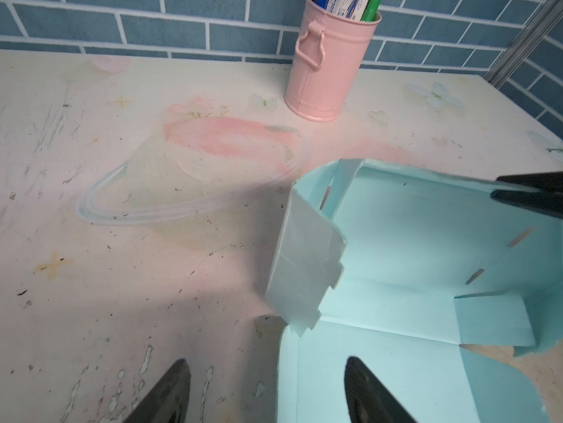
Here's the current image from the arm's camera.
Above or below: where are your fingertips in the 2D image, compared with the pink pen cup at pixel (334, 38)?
In the 2D image, the fingertips are below the pink pen cup at pixel (334, 38).
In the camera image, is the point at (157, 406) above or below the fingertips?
The point at (157, 406) appears below the fingertips in the camera image.
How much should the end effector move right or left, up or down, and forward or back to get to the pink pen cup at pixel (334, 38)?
87 millimeters to the right, 152 millimeters up and 285 millimeters forward, gripper frame.
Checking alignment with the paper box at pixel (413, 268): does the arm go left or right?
The answer is right.
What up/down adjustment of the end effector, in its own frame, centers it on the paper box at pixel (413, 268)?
For the arm to point straight at the paper box at pixel (413, 268), its up/down shift in the tool frame is 27 millimeters down.
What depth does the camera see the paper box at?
Somewhere near 198 millimeters.
